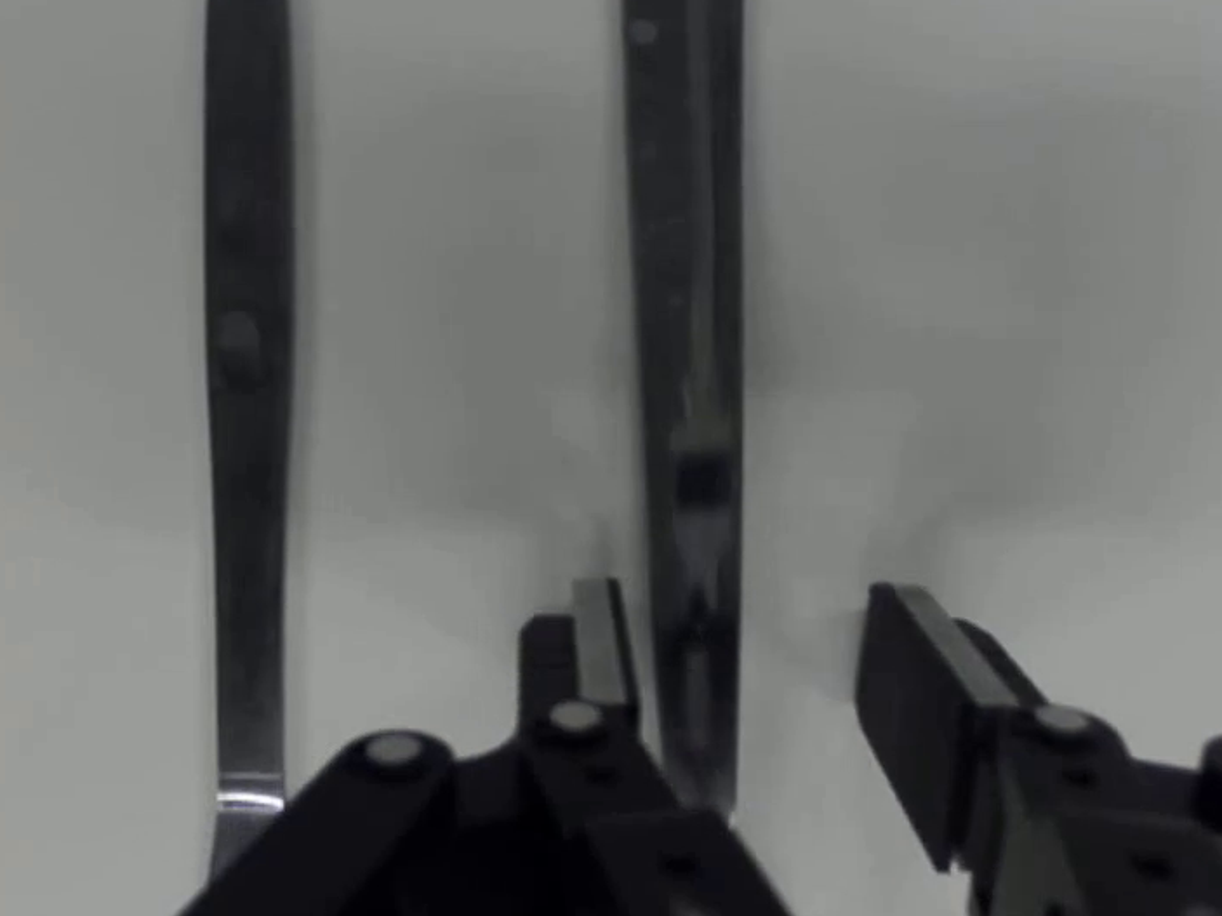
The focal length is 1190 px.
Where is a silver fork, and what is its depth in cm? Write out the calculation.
Pixel: (689, 296)
Opposite edges: (637, 373), (743, 373)
Apparent size = 743 - 637 = 106 px
True size: about 1.4 cm
Distance = focal length * true size / apparent size = 1190 * 1.4 / 106 = 15.7 cm
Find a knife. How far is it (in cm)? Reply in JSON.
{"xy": [249, 379], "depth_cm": 16.1}
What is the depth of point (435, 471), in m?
0.164
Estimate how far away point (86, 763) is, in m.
0.170
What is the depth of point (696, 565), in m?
0.163
